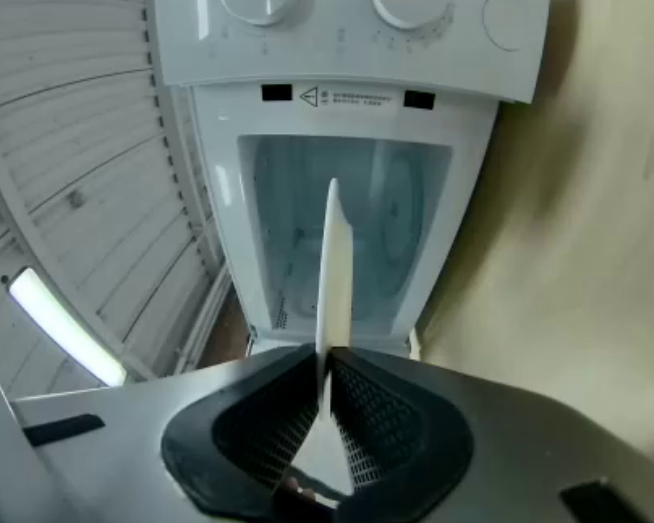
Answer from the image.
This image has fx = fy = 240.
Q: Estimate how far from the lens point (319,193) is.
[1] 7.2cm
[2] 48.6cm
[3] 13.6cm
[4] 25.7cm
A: 2
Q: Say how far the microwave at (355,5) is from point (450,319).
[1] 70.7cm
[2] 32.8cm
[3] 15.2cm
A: 2
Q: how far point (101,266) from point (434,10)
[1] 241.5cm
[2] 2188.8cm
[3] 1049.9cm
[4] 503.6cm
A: 1
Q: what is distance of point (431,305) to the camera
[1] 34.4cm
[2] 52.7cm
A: 1
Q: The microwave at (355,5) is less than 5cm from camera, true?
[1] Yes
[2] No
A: 2
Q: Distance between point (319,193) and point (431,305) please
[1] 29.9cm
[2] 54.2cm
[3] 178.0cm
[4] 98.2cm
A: 1
